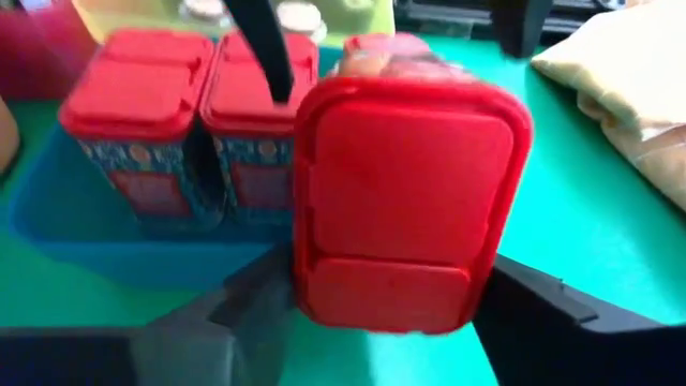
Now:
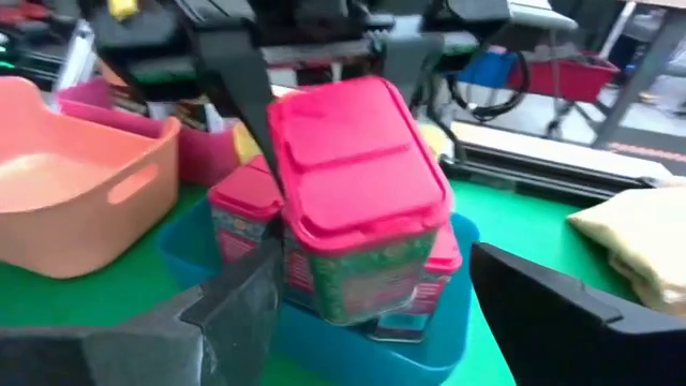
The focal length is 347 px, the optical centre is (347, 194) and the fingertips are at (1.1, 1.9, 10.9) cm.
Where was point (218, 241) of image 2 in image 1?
[116, 190]
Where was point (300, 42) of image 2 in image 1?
out of view
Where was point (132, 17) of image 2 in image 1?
out of view
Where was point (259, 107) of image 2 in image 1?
out of view
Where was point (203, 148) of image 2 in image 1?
[26, 42]
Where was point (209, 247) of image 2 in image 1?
[104, 201]
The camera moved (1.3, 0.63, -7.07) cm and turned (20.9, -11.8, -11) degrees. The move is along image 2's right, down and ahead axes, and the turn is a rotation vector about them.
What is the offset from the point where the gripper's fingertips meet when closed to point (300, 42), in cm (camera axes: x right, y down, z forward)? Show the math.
In image 1: out of view, so can't triangulate
Depth ~ 16.1 cm
Right of the camera = (x - centre x) * depth / focal length = (300 - 347) * 16.1 / 347 = -2.2 cm
Down from the camera = (y - centre y) * depth / focal length = (42 - 194) * 16.1 / 347 = -7.1 cm
From the fingertips = (right, down, depth) - fingertips = (-2.2, -7.1, 16.1) - (1.1, 1.9, 10.9) = (-3.3, -9.0, 5.2) cm
Would the fingertips close on that exact spot? no
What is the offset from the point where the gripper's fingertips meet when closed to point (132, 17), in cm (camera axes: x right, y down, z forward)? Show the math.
In image 1: out of view, so can't triangulate
Depth ~ 13.9 cm
Right of the camera = (x - centre x) * depth / focal length = (132 - 347) * 13.9 / 347 = -8.6 cm
Down from the camera = (y - centre y) * depth / focal length = (17 - 194) * 13.9 / 347 = -7.1 cm
From the fingertips = (right, down, depth) - fingertips = (-8.6, -7.1, 13.9) - (1.1, 1.9, 10.9) = (-9.7, -9.0, 3.0) cm
Would the fingertips close on that exact spot? no
